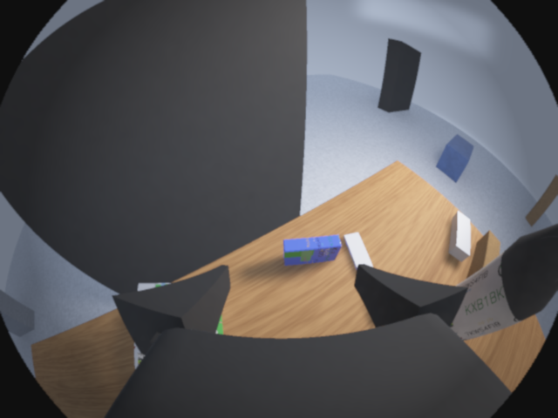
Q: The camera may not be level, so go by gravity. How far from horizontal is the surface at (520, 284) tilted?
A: 89°.
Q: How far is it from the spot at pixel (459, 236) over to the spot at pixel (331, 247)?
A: 0.20 meters.
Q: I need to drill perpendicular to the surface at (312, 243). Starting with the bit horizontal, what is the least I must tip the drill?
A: 90°.
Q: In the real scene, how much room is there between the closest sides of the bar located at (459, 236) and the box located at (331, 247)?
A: 0.17 meters.
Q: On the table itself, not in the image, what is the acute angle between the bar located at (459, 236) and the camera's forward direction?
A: 44°.
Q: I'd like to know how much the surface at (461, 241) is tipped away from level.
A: 1°.
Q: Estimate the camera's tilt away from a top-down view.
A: 41°.
